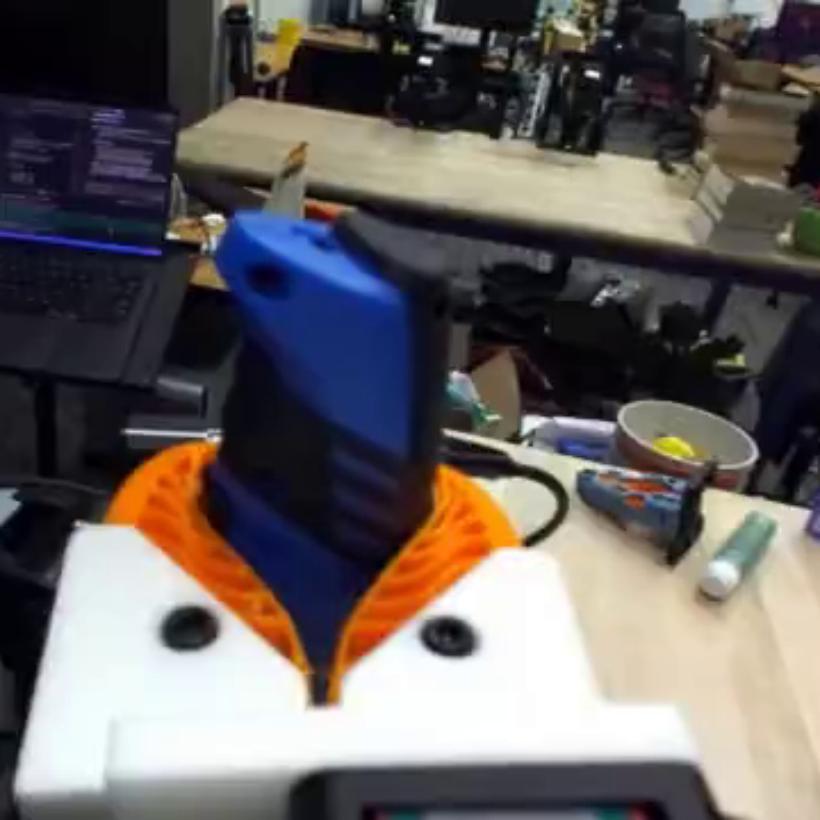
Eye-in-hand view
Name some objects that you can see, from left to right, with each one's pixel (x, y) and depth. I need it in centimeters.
- cardboard box: [497, 379]; 116.3 cm
- cardboard box: [723, 121]; 227.9 cm
- cardboard box: [739, 101]; 227.7 cm
- green tube: [745, 547]; 75.5 cm
- cardboard box: [752, 74]; 250.2 cm
- cardboard box: [768, 158]; 228.1 cm

